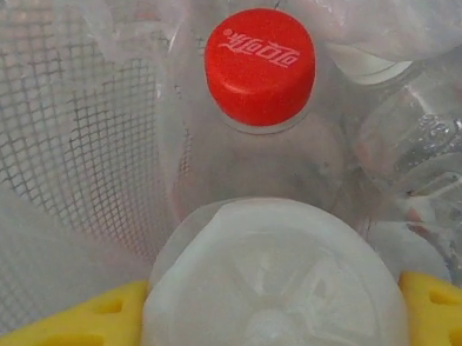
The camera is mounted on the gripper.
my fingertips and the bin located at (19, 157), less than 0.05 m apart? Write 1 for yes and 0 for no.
0
